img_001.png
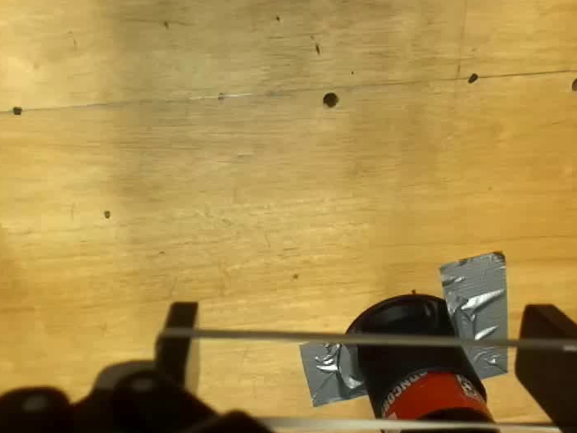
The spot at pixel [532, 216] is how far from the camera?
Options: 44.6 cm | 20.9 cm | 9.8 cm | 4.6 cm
44.6 cm
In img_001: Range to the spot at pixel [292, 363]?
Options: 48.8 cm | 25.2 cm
48.8 cm
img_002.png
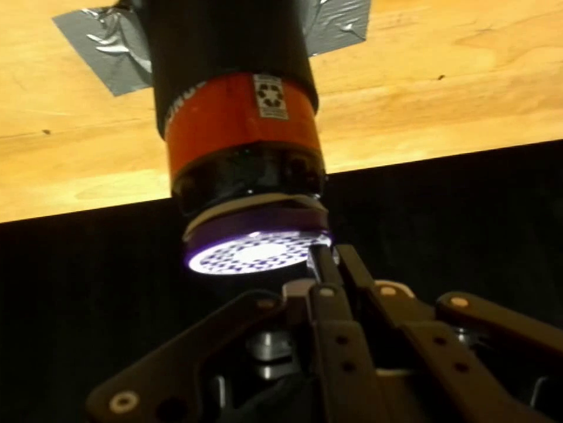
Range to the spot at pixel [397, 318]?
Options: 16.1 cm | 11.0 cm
11.0 cm
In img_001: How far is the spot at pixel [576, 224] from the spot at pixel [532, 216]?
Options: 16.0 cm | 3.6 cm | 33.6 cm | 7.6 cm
3.6 cm
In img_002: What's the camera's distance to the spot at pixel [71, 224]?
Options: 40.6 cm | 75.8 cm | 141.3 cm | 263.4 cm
75.8 cm
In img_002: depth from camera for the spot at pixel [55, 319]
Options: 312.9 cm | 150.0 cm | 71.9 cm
71.9 cm
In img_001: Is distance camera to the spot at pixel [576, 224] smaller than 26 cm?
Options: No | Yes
No
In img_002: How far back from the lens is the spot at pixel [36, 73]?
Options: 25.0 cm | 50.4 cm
25.0 cm
